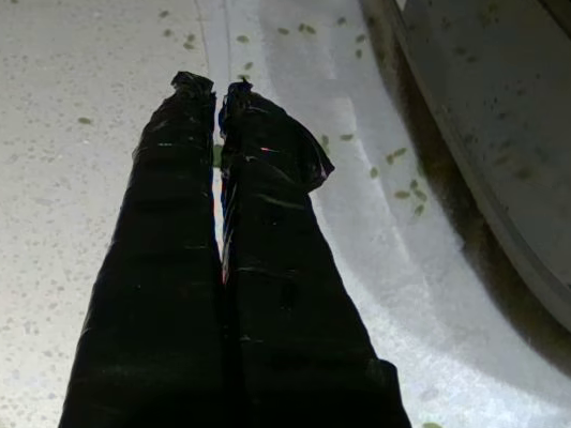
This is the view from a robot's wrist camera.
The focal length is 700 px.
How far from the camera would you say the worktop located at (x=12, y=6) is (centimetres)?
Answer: 40.9 cm.
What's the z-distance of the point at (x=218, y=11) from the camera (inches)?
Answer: 17.3 in.
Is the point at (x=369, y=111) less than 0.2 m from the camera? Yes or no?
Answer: No.
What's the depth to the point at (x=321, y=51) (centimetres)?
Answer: 43.4 cm.
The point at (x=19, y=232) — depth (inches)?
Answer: 12.4 in.
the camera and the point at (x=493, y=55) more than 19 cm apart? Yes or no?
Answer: Yes.
